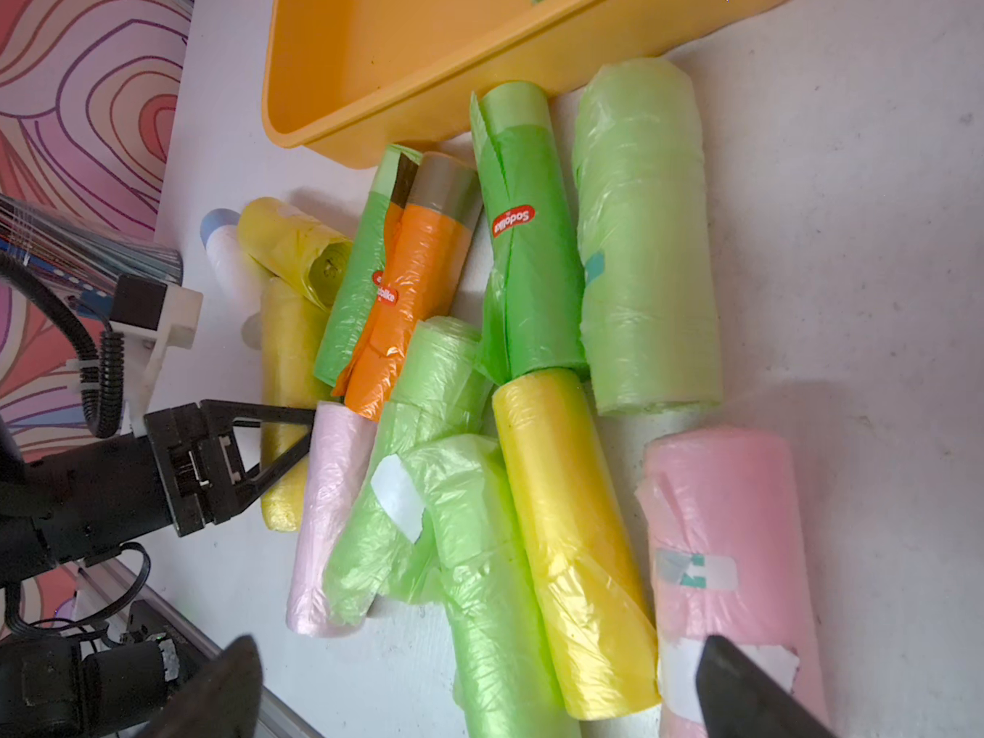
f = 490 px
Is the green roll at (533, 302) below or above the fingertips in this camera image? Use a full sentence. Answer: The green roll at (533, 302) appears above the fingertips in the camera image.
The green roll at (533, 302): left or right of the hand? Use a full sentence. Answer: With respect to the fingers, the green roll at (533, 302) is located on the right.
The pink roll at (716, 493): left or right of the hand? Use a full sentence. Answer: With respect to the fingers, the pink roll at (716, 493) is located on the right.
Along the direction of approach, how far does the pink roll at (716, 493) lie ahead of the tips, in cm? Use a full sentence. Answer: The axial distance from the jaws to the pink roll at (716, 493) is 7 cm.
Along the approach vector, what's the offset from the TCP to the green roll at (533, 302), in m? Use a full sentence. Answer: Looking down the gripper's axis, the fingertips are behind the green roll at (533, 302) by 0.16 m.
